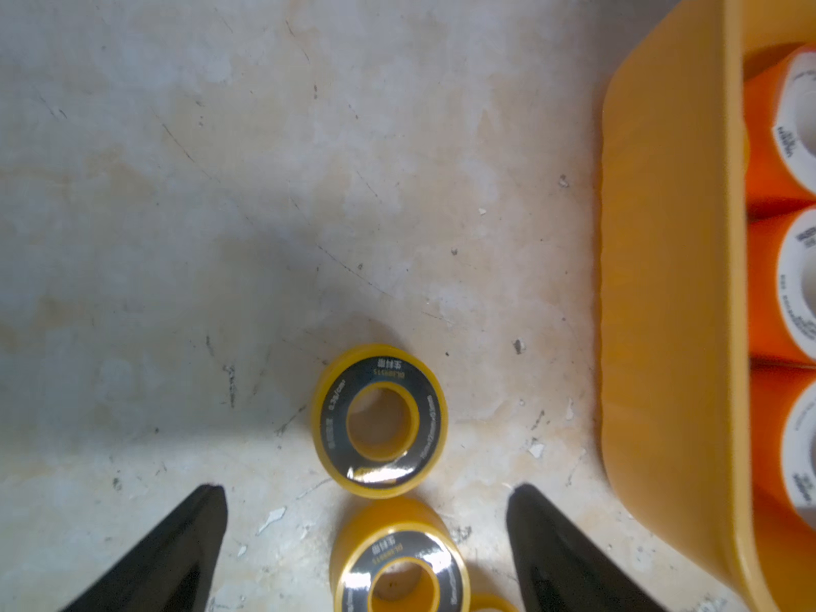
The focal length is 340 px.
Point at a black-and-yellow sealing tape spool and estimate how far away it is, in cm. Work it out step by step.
Pixel: (376, 470)
Endpoints: (311, 421), (447, 421)
Size in pixels = 447 - 311 = 136 px
True size ~ 5.4 cm
Distance from the camera = focal length * true size / size in pixels = 340 * 5.4 / 136 = 13.5 cm
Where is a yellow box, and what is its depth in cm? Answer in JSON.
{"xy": [675, 338], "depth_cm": 12.0}
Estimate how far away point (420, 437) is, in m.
0.136
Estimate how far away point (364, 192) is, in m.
0.156
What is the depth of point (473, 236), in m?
0.162
